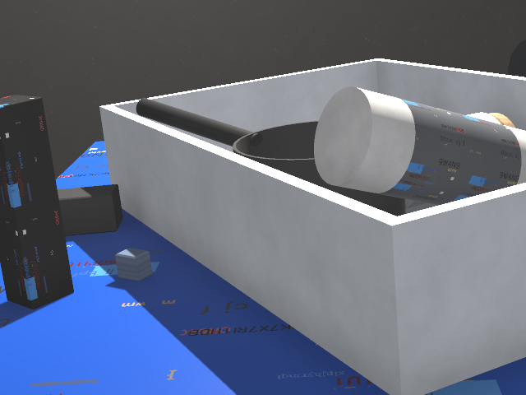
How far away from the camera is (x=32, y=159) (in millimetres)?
757

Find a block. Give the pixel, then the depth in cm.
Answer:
(90, 209), 96.4 cm

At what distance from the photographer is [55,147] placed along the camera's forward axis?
3.31m

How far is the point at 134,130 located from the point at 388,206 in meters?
0.29

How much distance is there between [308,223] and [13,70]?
278.4 centimetres

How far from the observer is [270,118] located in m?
1.15

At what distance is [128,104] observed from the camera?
3.466 ft

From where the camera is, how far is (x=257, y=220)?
71.0cm

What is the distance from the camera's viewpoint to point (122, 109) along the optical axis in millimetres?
1054

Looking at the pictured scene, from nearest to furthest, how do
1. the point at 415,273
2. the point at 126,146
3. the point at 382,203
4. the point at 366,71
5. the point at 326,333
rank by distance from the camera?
the point at 415,273
the point at 326,333
the point at 382,203
the point at 126,146
the point at 366,71

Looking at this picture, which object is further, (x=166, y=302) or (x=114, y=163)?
(x=114, y=163)

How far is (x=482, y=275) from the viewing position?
576 mm

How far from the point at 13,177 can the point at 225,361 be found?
0.25 meters

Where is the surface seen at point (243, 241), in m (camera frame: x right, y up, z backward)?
(-0.016, -0.037, -0.745)

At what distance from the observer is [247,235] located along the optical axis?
734 mm

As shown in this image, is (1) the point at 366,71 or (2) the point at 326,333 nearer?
(2) the point at 326,333

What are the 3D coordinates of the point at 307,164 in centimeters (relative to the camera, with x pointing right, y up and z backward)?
(4.1, 2.9, -80.2)

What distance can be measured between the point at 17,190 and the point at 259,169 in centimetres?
21.3
